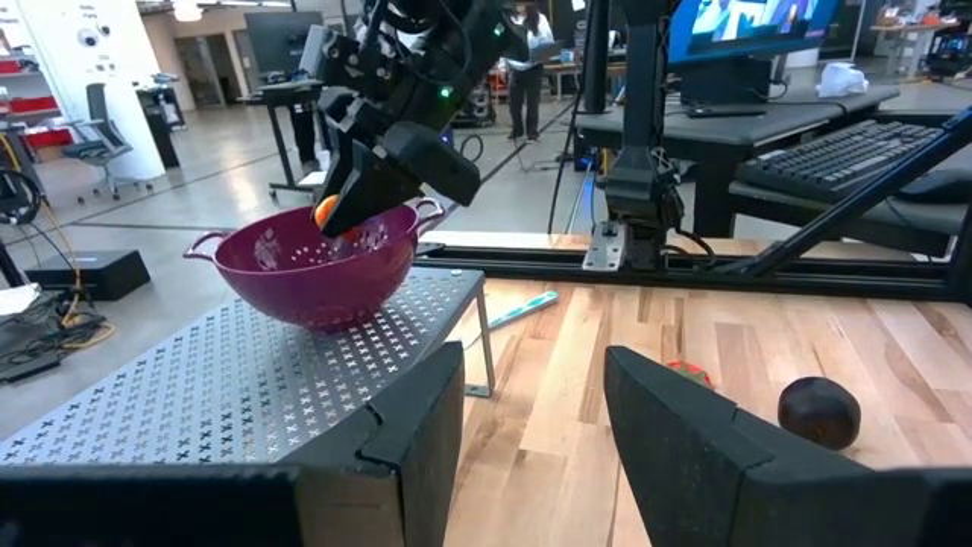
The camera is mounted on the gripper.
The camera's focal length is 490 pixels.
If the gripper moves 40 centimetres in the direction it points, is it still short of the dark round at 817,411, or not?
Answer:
No.
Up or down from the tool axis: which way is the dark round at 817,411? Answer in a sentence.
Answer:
Shift down.
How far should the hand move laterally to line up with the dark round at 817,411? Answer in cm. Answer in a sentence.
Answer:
That's 24.4 centimetres right.
